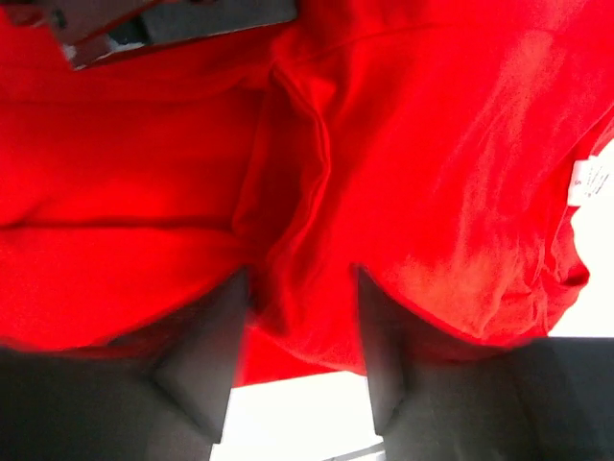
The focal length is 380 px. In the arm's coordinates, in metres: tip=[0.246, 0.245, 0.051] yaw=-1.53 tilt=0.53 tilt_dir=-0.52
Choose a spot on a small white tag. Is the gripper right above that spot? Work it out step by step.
Small white tag: at (590, 181)
Where the gripper would land: (298, 270)
Offset right in the picture ≈ 0.177 m
Offset up in the picture ≈ 0.015 m
Picture right, in the arm's axes = (cos(yaw), sin(yaw)) = (cos(-1.53), sin(-1.53)) = (0.041, -0.999)
Picture up, in the arm's axes = (-sin(yaw), cos(yaw)) = (0.999, 0.041)
Move = offset right × picture right + offset up × picture up = 0.177 × (0.041, -0.999) + 0.015 × (0.999, 0.041) = (0.022, -0.176) m
New position = tip + move = (0.246, 0.245) + (0.022, -0.176) = (0.268, 0.069) m
Distance to move = √(0.022² + (-0.176)²) = 0.177 m
Lined up (within 0.02 m)? 0.177 ≥ 0.02, so no
